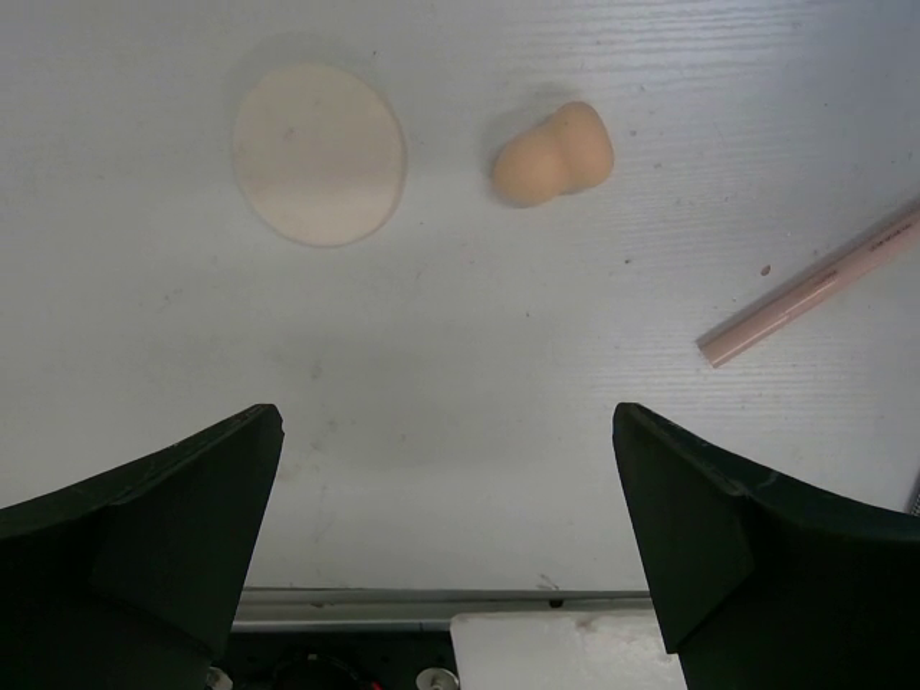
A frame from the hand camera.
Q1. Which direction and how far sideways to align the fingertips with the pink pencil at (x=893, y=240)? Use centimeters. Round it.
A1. right: 22

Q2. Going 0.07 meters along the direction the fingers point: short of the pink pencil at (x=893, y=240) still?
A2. yes

